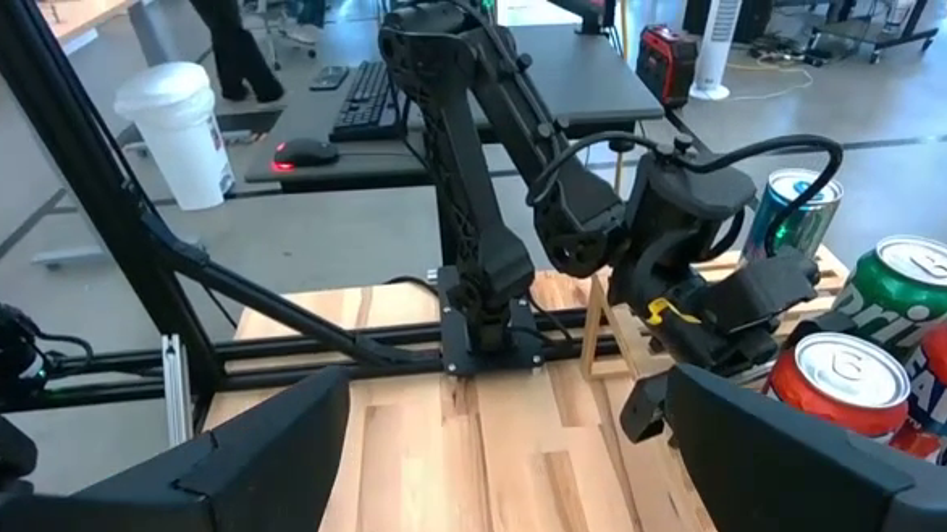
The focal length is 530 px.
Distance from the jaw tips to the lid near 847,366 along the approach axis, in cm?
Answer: 15.7 cm from the fingertips.
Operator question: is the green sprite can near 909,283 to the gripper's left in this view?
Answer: No
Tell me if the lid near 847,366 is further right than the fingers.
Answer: Yes
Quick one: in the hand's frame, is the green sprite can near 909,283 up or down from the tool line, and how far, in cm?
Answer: Move the gripper 5.6 cm down.
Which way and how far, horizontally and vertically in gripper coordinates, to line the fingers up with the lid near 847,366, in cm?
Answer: It's 19.9 cm right and 8.1 cm down in the gripper's frame.
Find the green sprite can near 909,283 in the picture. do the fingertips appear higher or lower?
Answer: The fingertips are lower in the picture.
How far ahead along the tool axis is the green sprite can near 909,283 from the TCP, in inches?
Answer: 8.8 in in the pointing direction.
